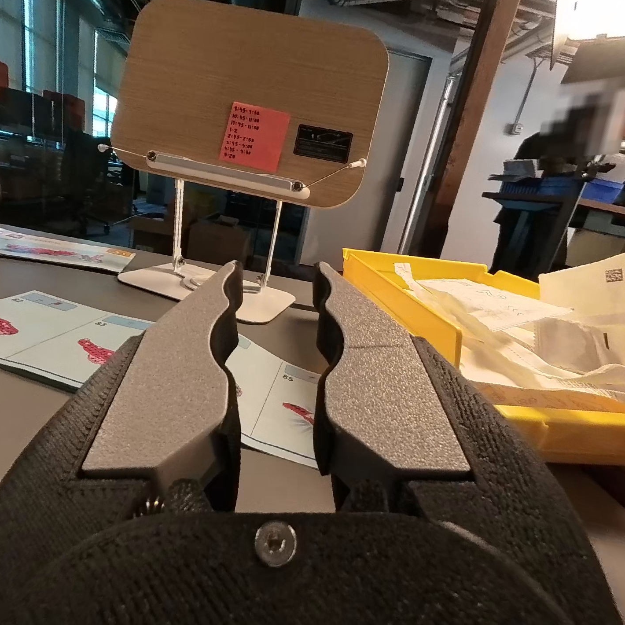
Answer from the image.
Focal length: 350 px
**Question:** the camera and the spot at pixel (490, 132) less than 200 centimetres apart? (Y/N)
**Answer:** N

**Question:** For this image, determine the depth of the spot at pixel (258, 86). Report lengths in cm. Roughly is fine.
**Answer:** 44 centimetres

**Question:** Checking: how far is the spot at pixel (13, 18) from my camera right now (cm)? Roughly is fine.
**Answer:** 363 centimetres

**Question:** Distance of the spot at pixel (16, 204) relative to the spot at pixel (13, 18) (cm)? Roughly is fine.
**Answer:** 242 centimetres

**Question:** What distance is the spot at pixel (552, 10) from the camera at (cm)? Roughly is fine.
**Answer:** 274 centimetres

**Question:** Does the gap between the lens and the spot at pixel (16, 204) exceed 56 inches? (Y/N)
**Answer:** Y

